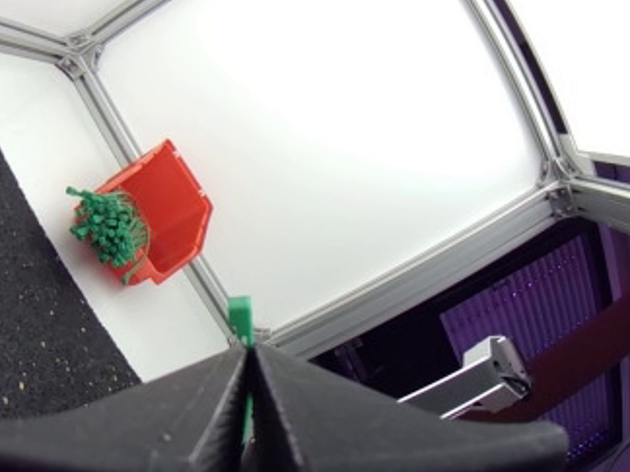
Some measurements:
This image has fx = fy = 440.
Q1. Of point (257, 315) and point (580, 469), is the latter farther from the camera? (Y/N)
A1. Y

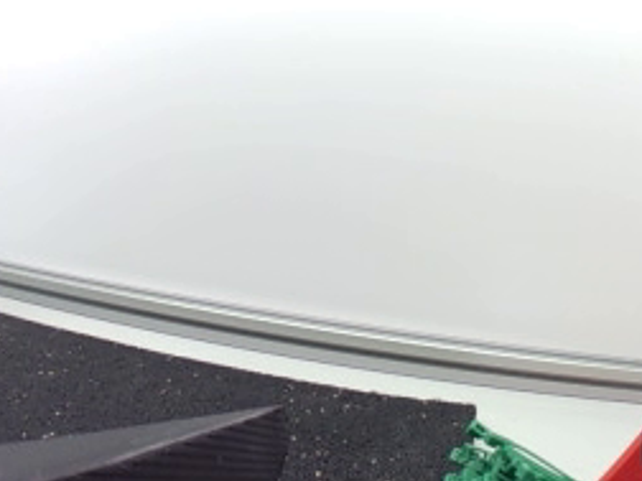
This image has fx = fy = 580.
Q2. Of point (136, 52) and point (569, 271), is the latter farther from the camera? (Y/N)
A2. N

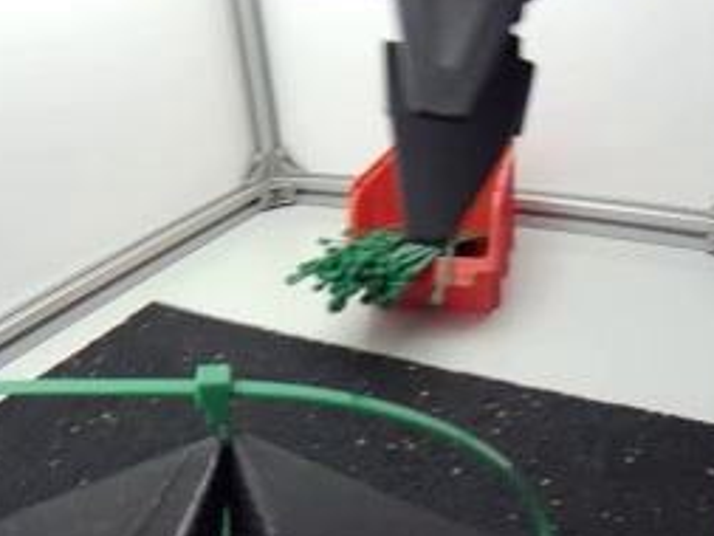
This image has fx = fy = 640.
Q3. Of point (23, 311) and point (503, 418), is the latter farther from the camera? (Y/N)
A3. N

